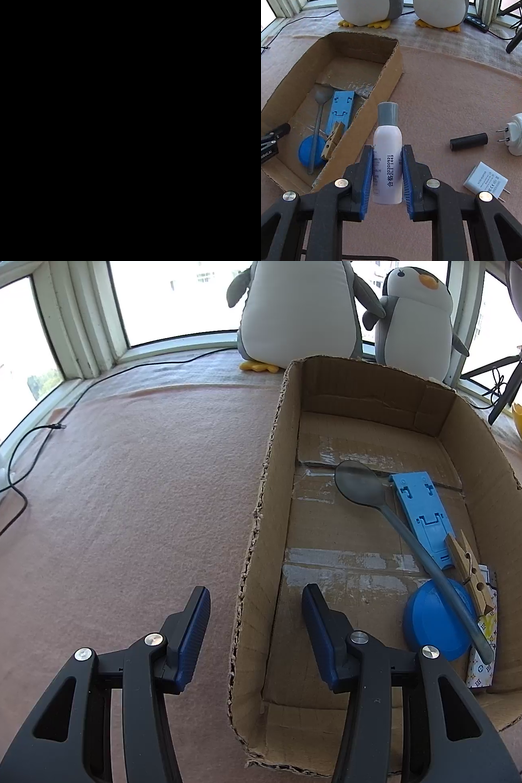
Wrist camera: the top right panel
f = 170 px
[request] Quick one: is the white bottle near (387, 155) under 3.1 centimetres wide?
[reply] yes
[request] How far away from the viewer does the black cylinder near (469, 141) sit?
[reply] About 20.4 centimetres from the camera.
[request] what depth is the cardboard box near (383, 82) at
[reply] Approximately 23.1 centimetres.
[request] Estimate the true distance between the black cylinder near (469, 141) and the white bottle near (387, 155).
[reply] 14.5 centimetres or so.
